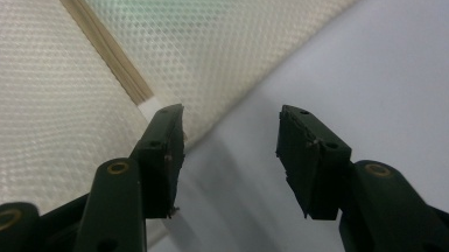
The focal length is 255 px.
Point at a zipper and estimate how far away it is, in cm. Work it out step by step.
Position in the image: (99, 44)
Opposite edges: (90, 41), (106, 29)
Apparent size = √((106 - 90)² + (41 - 29)²) = 20 px
Actual size ≈ 1.2 cm
Depth = focal length × actual size / apparent size = 255 × 1.2 / 20 = 15.3 cm
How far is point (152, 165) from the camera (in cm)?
7.4
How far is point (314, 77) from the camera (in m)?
0.153
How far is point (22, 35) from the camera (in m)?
0.145
